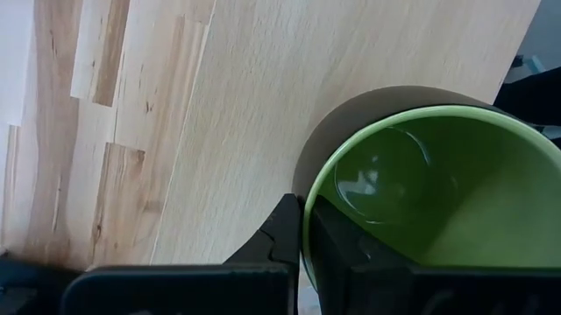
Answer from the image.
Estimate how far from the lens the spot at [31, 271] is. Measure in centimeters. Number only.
32.5

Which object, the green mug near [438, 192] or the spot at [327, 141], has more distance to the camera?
green mug near [438, 192]

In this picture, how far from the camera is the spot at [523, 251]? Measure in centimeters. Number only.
11.5

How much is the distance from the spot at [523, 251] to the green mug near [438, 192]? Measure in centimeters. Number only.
4.8

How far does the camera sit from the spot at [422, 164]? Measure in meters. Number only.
0.164

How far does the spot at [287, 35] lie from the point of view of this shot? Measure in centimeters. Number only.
17.4

